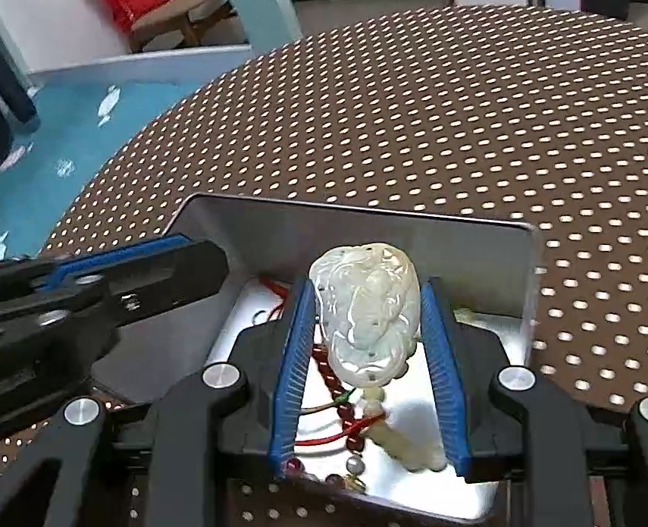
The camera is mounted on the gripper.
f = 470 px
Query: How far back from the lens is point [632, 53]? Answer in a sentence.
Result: The estimated depth of point [632, 53] from the camera is 0.27 meters.
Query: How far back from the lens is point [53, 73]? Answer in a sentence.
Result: The estimated depth of point [53, 73] from the camera is 1.22 meters.
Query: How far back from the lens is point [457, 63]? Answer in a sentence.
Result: The estimated depth of point [457, 63] from the camera is 0.31 meters.
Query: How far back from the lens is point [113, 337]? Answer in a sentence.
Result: The estimated depth of point [113, 337] from the camera is 0.10 meters.
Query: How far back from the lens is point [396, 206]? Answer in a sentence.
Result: The estimated depth of point [396, 206] from the camera is 0.25 meters.
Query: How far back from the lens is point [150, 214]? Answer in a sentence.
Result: The estimated depth of point [150, 214] from the camera is 0.31 meters.
